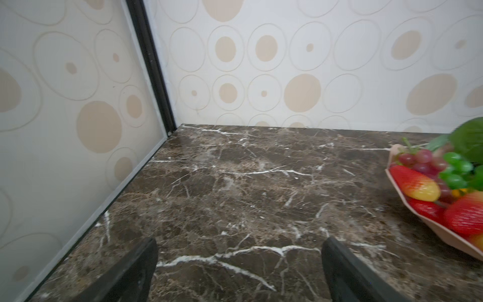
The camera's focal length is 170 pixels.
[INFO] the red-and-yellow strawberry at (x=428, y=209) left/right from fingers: right: 26.1 cm
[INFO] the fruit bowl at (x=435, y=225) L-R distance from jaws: right: 25.0 cm
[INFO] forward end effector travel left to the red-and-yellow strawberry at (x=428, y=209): 10.9 cm
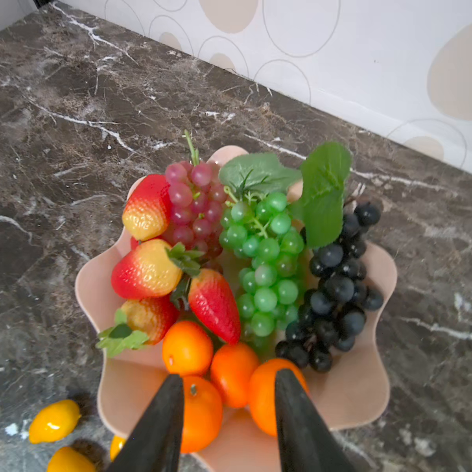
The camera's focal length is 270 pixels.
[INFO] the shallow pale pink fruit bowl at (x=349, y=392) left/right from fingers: right: 8.6 cm
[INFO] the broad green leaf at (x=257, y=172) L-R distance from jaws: right: 2.8 cm
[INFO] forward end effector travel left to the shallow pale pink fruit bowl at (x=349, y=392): 5.7 cm
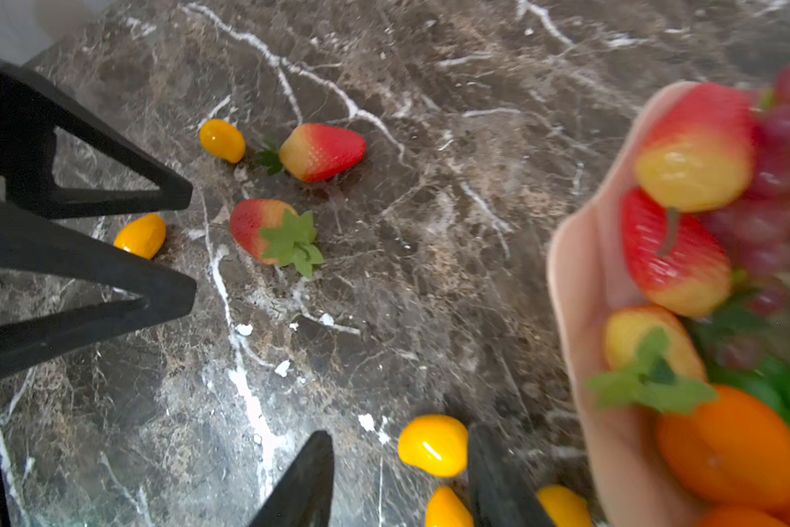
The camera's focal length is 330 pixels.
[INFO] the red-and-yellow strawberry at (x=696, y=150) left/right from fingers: right: 12.2 cm
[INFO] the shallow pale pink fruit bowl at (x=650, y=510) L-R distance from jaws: right: 9.5 cm
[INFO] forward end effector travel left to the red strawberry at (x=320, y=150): 17.6 cm
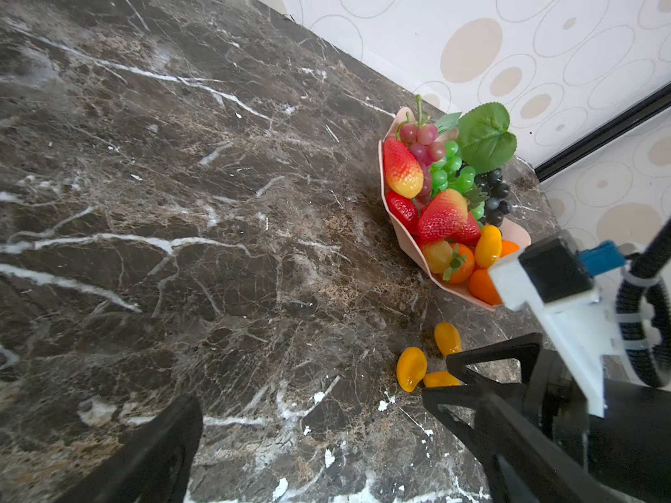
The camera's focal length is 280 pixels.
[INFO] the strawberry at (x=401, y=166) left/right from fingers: right: 6.4 cm
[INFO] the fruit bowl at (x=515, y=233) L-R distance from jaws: right: 24.9 cm
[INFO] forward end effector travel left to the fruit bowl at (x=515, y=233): 29.1 cm
